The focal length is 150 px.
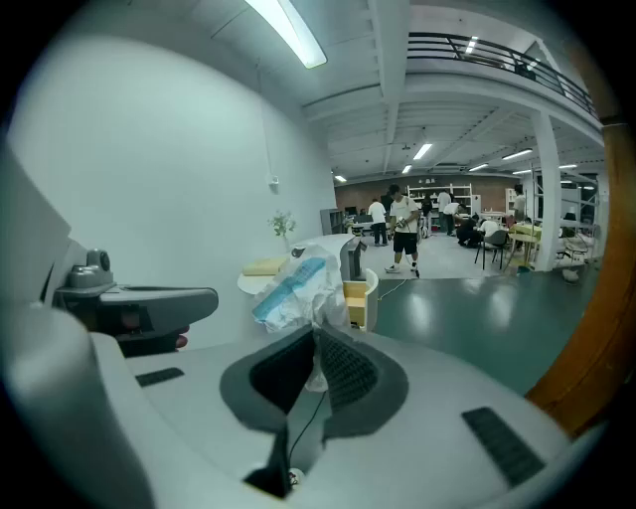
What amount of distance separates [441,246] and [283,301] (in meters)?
4.584

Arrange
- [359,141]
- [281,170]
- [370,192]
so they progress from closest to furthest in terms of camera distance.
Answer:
[281,170]
[359,141]
[370,192]

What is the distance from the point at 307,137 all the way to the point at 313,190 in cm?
77.5

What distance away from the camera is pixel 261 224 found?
104.8 centimetres

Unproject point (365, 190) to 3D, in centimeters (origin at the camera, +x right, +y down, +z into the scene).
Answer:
(171.4, -223.9, 497.5)

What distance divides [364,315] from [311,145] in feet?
7.362

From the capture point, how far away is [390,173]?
191.11 inches

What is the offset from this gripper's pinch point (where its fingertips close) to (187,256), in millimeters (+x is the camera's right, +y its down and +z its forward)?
(-595, -36, 463)

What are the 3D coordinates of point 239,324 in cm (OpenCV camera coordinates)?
(-47.2, 43.8, 81.2)

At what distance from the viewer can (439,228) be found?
4334mm

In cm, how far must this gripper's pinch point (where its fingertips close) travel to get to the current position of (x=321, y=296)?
2.3

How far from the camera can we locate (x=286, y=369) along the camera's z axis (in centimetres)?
7.5

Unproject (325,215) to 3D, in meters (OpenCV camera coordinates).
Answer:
(0.119, -0.539, 2.082)

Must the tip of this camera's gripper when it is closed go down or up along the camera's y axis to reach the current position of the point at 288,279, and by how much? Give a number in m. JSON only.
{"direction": "up", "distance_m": 0.030}

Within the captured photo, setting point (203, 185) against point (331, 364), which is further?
point (203, 185)

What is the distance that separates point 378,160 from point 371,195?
123.9cm

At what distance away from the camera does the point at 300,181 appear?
158.7 cm

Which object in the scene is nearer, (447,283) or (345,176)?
(447,283)

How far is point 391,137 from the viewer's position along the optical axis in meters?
2.482

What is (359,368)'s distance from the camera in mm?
65

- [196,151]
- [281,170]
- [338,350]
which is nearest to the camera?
[338,350]

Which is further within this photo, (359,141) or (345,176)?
(345,176)

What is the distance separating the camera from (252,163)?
3.097 feet

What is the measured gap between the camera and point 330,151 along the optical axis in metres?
3.355

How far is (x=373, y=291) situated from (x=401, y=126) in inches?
136.36

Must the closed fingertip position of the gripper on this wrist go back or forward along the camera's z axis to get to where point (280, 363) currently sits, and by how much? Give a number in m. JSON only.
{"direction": "back", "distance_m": 0.037}

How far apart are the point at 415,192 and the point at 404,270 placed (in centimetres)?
403.2
